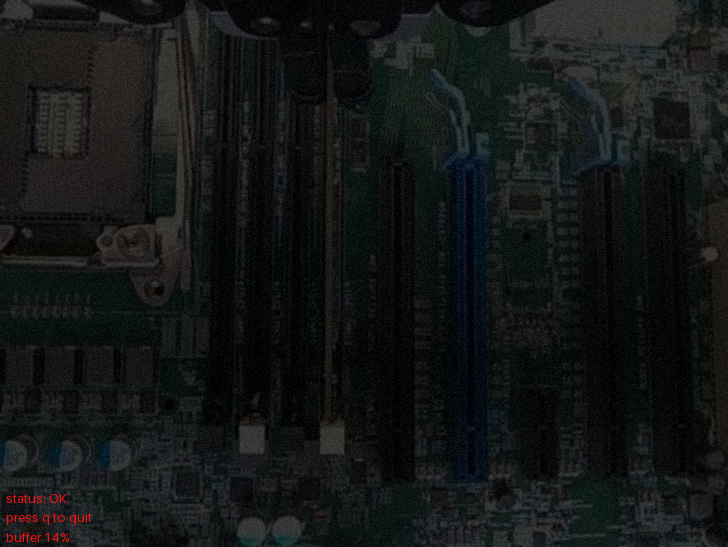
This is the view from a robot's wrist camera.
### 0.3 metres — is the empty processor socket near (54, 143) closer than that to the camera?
Yes.

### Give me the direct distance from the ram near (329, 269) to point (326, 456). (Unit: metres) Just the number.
0.053

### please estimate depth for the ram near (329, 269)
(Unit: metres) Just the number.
0.193

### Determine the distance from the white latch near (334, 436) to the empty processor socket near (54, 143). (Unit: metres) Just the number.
0.114

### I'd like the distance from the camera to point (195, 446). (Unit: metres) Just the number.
0.190

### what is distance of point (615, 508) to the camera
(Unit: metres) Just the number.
0.195

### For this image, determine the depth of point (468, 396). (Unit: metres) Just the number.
0.190

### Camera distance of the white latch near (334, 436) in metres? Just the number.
0.174

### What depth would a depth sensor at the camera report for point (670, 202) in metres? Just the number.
0.198

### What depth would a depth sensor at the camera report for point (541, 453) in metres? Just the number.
0.190

